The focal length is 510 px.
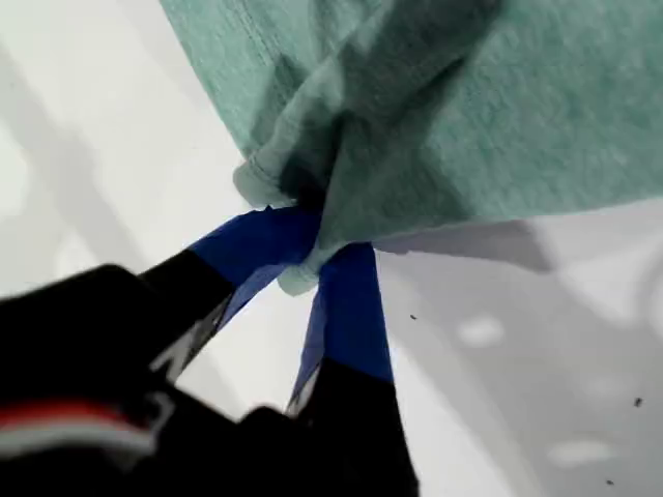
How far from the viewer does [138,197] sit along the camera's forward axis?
203mm

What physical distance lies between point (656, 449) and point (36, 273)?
11.19 inches

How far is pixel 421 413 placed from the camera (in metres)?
0.17

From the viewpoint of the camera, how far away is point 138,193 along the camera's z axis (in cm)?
20.2

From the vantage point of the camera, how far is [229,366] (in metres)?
0.22

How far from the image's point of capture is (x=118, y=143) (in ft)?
0.64

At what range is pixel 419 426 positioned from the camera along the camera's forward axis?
17.8cm

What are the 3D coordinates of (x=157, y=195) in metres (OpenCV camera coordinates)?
(-0.066, -0.021, 0.197)

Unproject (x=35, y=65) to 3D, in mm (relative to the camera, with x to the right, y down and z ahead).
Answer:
(-113, -71, 199)

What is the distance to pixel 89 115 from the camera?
196 mm

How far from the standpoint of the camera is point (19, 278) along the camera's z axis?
0.29 m

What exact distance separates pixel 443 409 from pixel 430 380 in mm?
12

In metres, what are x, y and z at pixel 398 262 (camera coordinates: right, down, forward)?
(0.021, 0.004, 0.150)

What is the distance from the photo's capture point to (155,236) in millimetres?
209
